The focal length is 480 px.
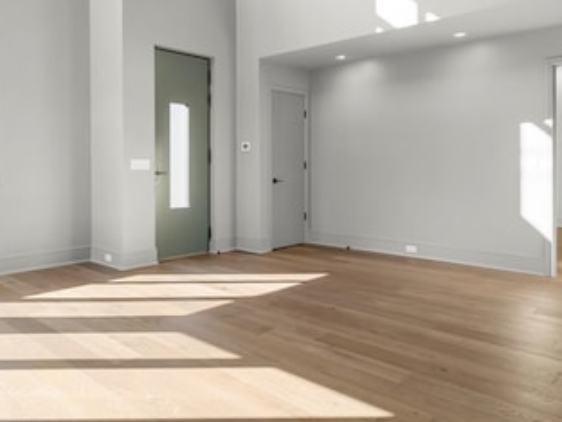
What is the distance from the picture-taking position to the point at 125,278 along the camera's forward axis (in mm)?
4794

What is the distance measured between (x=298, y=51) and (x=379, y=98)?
1.31 metres

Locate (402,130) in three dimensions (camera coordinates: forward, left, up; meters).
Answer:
(6.31, -1.48, 1.04)

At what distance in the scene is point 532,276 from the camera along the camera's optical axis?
5.47m

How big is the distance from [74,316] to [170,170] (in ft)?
8.45

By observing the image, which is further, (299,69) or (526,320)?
(299,69)

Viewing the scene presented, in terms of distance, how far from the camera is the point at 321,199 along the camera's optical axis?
23.2ft

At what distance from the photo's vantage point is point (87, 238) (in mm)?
5470

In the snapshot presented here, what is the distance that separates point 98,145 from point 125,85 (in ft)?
2.62

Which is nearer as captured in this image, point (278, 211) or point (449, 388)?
point (449, 388)

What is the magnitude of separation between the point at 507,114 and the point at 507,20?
1.09 meters

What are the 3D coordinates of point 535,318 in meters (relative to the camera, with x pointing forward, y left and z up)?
(4.04, -1.85, -0.77)

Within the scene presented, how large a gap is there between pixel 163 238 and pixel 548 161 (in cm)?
425

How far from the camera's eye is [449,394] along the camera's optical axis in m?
2.68

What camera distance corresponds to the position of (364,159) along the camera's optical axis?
6.64 metres

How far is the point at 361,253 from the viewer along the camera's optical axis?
6.53 metres

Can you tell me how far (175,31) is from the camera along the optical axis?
217 inches

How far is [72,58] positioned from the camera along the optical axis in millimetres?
5120

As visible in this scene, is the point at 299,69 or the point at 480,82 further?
the point at 299,69

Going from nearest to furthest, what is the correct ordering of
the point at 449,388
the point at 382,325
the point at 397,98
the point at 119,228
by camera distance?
the point at 449,388 → the point at 382,325 → the point at 119,228 → the point at 397,98

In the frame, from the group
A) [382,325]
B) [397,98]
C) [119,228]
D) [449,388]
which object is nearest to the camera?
[449,388]

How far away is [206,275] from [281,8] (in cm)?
336

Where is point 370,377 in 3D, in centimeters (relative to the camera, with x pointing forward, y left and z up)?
(282, -45, -89)
